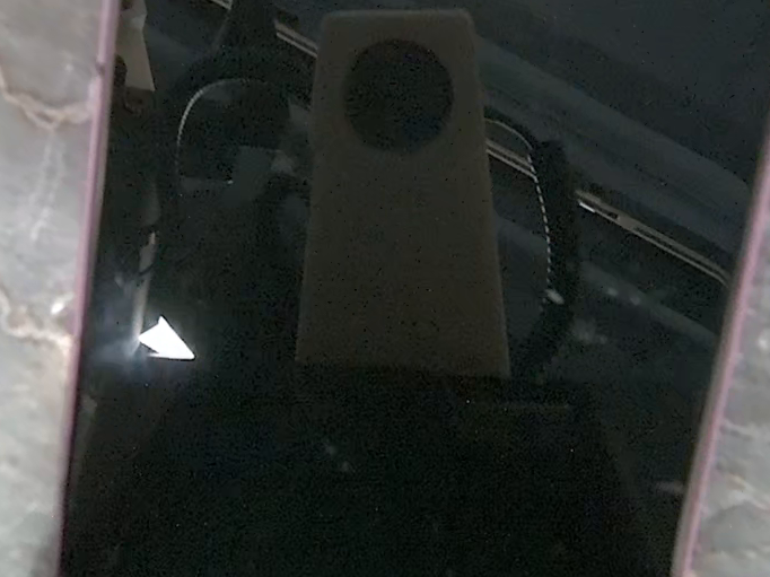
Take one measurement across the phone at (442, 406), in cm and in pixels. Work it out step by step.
Physical size ≈ 7.7 cm
Edge pixels: (78, 368), (709, 435)
Size in the image = √((709 - 78)² + (435 - 368)²) = 635 px
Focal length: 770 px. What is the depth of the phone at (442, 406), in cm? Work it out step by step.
Depth = focal length × physical size / size in the image = 770 × 7.7 / 635 = 9.3 cm
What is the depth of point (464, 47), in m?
0.087
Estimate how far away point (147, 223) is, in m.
0.090
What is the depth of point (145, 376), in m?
0.092
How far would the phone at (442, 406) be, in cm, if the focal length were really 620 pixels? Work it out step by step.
Depth = focal length × physical size / size in the image = 620 × 7.7 / 635 = 7.5 cm
